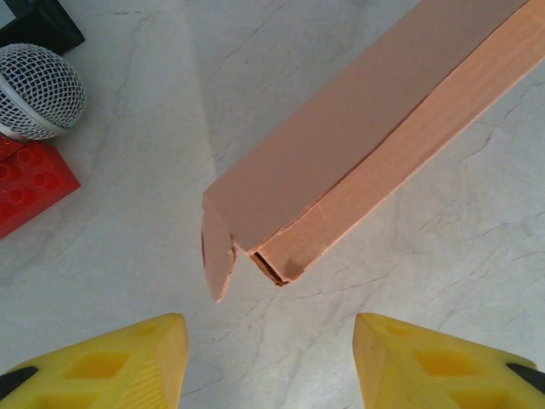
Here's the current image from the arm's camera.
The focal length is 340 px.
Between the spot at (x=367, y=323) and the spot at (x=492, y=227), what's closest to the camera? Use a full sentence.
Between the spot at (x=367, y=323) and the spot at (x=492, y=227), the one closer to the camera is the spot at (x=367, y=323).
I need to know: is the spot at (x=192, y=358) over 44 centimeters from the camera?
No.
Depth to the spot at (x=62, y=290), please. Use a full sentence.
The depth of the spot at (x=62, y=290) is 21.3 centimeters.
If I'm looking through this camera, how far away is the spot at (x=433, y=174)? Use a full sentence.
The range from the camera to the spot at (x=433, y=174) is 21.8 centimeters.
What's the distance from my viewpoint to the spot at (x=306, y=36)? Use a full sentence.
The depth at the spot at (x=306, y=36) is 21.8 centimeters.
